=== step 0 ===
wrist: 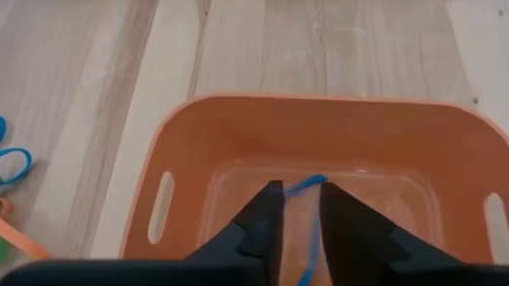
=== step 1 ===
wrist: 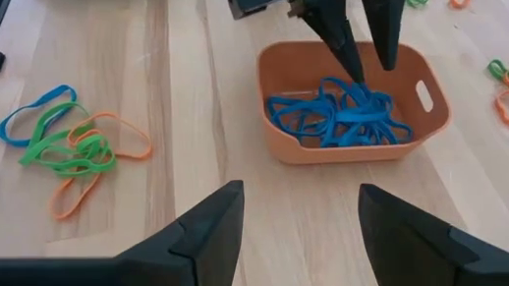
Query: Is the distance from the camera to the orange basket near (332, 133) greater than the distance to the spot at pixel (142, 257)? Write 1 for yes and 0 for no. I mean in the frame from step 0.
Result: 1
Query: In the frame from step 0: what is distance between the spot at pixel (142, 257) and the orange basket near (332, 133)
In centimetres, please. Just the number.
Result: 10.5
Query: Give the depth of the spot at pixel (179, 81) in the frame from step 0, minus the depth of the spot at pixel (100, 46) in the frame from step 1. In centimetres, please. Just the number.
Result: -12.2
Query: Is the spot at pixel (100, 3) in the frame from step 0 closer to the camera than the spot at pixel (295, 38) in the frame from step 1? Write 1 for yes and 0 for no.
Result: 1
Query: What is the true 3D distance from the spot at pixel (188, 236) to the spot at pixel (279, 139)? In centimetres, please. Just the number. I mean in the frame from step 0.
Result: 7.0
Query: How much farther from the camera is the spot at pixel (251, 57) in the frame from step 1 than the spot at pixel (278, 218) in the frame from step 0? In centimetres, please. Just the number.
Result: 28.0
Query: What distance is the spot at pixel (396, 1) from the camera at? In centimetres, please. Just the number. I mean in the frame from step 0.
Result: 24.0
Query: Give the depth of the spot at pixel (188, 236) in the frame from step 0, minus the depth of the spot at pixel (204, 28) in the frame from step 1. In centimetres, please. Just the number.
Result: -21.1
